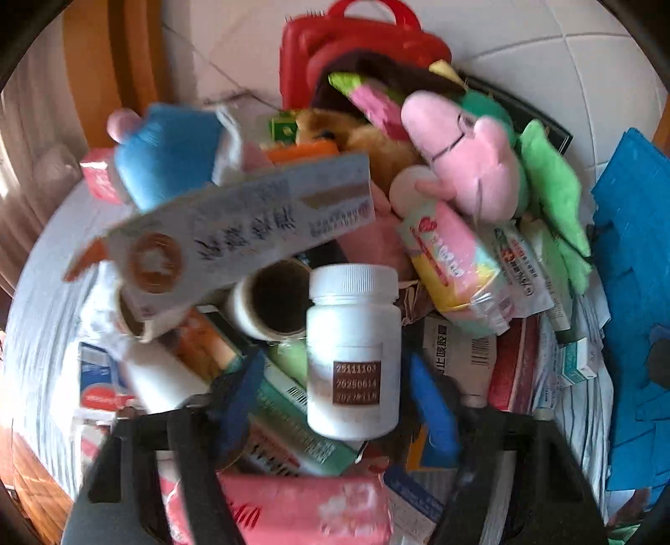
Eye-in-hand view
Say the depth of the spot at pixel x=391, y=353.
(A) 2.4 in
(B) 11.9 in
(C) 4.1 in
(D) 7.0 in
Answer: (C) 4.1 in
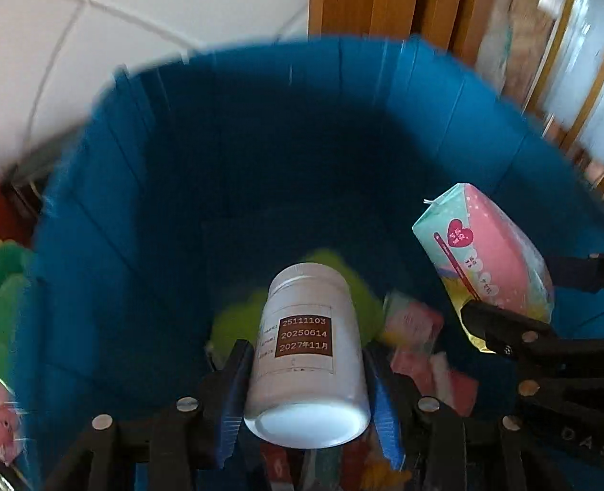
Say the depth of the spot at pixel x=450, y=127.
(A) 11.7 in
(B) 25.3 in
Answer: (A) 11.7 in
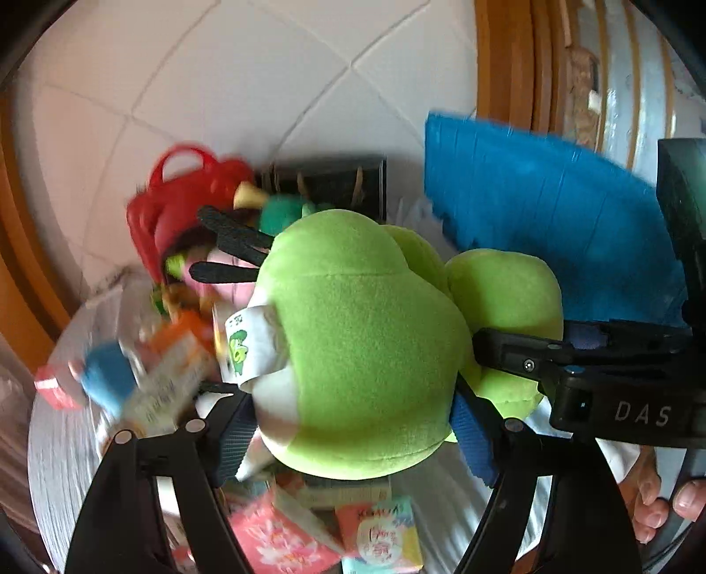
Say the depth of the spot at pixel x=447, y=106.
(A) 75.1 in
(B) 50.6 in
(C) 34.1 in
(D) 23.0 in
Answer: (D) 23.0 in
